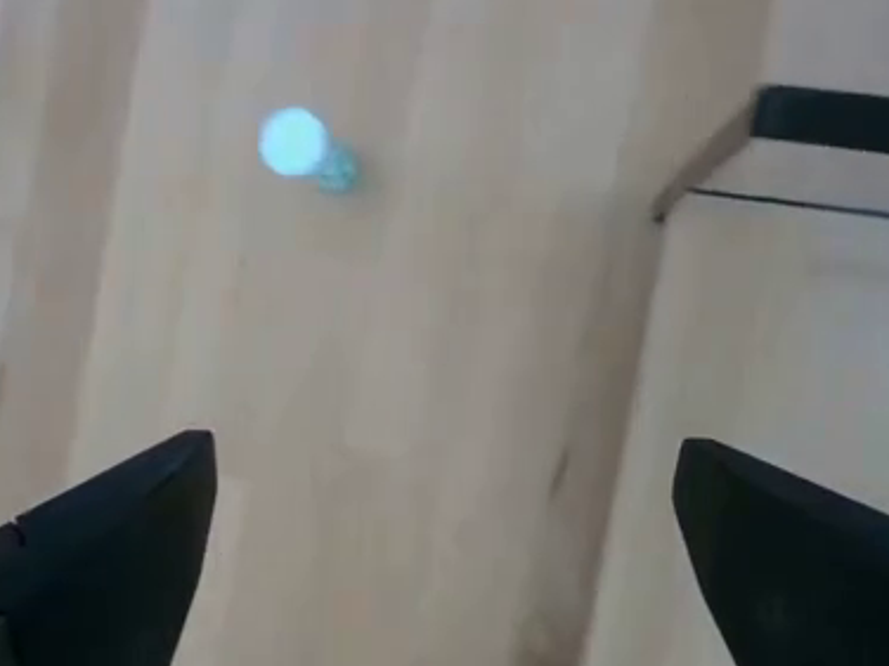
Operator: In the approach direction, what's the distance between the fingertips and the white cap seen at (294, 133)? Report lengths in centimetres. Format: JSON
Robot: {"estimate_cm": 21.2}
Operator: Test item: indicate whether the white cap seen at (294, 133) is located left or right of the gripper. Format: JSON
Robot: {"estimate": "left"}
